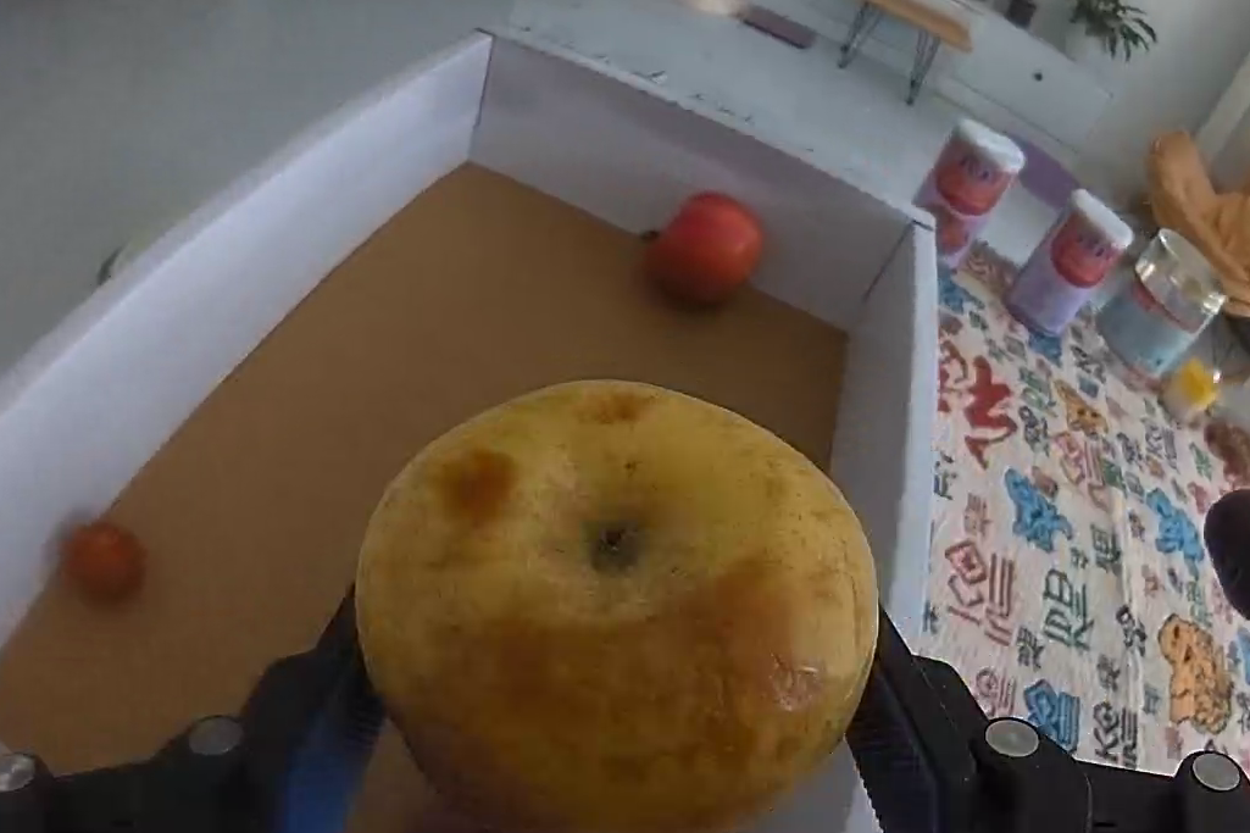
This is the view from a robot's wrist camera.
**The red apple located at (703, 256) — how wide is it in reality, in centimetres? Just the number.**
6.6

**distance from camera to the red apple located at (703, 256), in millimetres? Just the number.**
414

